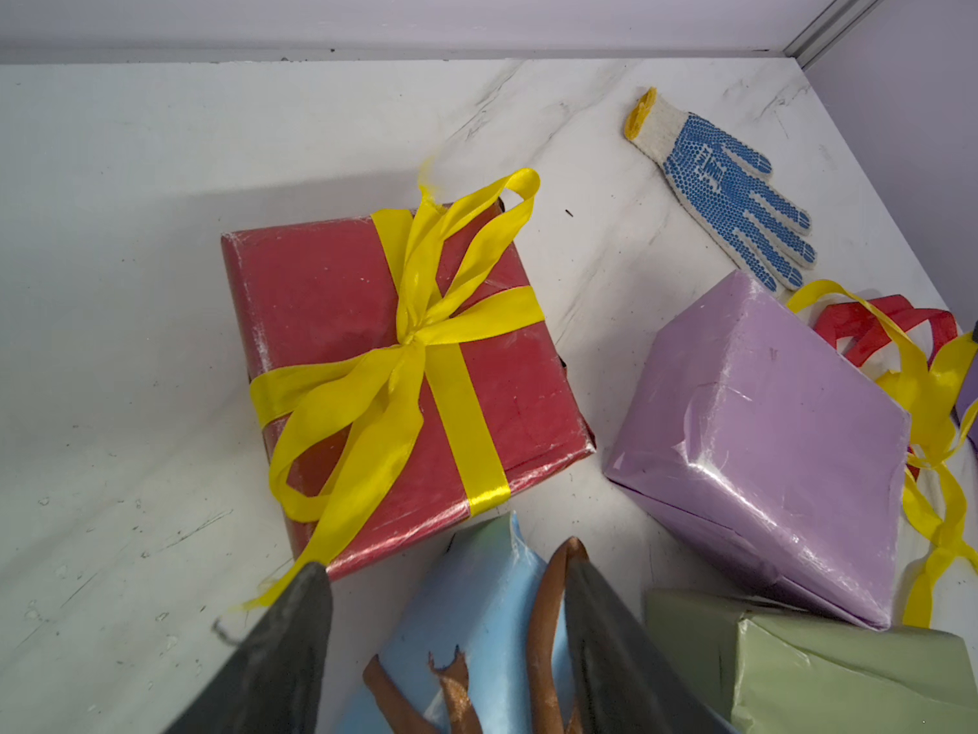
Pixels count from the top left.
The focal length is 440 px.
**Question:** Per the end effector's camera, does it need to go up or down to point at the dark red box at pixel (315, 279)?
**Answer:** up

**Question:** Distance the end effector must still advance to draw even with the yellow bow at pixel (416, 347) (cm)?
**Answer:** 9.7

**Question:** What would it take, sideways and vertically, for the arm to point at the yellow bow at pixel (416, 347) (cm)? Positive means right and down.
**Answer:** -1.6, -0.4

